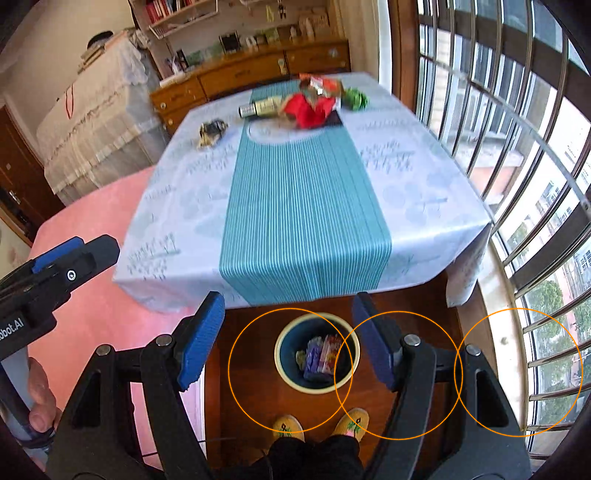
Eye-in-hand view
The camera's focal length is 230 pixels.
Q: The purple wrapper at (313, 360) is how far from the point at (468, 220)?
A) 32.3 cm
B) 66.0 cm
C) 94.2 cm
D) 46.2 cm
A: B
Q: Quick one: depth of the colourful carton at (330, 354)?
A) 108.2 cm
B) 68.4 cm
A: B
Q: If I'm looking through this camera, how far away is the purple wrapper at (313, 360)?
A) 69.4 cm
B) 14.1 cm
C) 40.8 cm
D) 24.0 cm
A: A
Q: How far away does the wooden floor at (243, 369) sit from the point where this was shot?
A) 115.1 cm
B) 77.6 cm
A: B
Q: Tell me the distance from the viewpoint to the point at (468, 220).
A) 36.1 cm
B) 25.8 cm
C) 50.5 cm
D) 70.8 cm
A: B
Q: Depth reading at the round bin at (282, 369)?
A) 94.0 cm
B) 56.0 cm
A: B
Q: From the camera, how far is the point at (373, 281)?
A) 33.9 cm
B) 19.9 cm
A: A
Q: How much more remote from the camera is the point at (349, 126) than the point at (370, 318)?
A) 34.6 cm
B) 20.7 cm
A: A
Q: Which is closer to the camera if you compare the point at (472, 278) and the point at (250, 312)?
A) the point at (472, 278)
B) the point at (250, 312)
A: A
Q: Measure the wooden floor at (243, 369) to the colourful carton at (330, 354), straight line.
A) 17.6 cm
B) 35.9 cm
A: B
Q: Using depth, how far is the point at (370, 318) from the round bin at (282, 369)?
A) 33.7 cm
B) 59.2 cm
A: B
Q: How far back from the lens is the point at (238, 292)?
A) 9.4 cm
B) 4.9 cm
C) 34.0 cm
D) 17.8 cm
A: C
